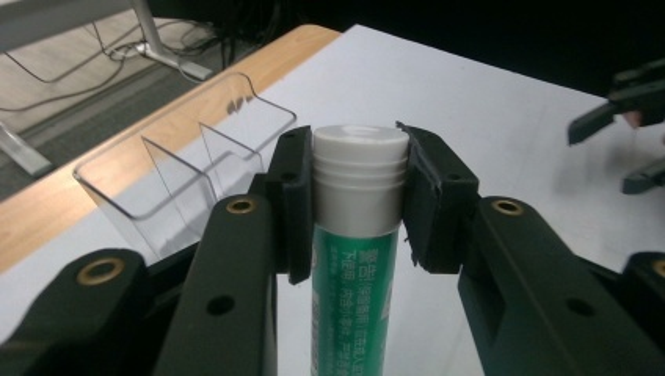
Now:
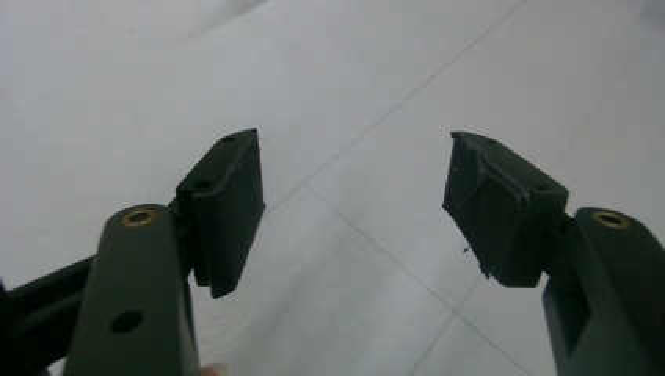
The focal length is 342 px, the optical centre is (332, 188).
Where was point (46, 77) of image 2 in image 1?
out of view
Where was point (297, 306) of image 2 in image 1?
out of view
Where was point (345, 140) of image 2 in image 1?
out of view
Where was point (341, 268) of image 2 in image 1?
out of view
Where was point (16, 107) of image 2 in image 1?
out of view
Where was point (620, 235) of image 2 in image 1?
on the gripper
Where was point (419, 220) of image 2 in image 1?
out of view
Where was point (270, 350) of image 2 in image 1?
out of view
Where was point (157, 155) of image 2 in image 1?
out of view
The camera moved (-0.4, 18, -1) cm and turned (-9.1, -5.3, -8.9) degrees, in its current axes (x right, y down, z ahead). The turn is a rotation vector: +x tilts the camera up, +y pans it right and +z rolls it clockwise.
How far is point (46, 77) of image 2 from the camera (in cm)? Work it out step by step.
In image 1: out of view, so can't triangulate
Depth by eye ≈ 20.8 cm
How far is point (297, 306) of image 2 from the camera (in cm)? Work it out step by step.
In image 1: out of view, so can't triangulate
Depth by eye ≈ 14.3 cm
